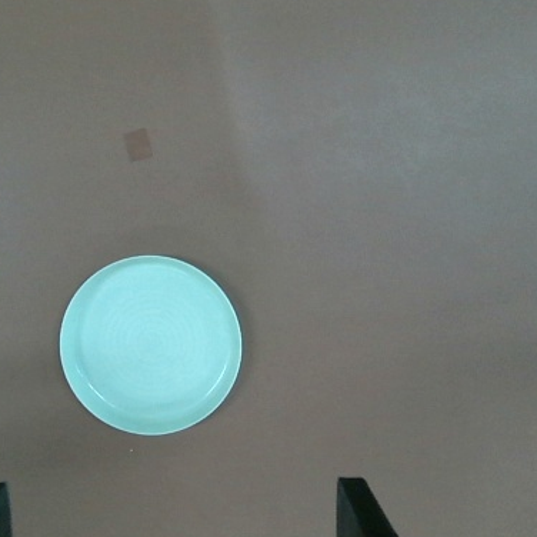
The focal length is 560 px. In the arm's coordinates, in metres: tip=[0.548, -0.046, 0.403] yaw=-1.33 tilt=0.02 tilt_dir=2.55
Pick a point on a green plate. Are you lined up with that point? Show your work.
Green plate: pixel (153, 344)
Going straight down, the gripper lands at: (206, 303)
Gap right in the picture ≈ -0.056 m
Gap up in the picture ≈ -0.043 m
Picture right, in the arm's axes = (cos(yaw), sin(yaw)) = (cos(-1.33), sin(-1.33)) = (0.238, -0.971)
Picture up, in the arm's axes = (-sin(yaw), cos(yaw)) = (0.971, 0.238)
Move = gap right × picture right + gap up × picture up = -0.056 × (0.238, -0.971) + (-0.043) × (0.971, 0.238) = (-0.055, 0.044) m
Goal = tip + move = (0.548, -0.046) + (-0.055, 0.044) = (0.493, -0.002) m
Length of the move = √((-0.055)² + 0.044²) = 0.070 m
Lined up (within 0.02 m)? 0.070 ≥ 0.02, so no
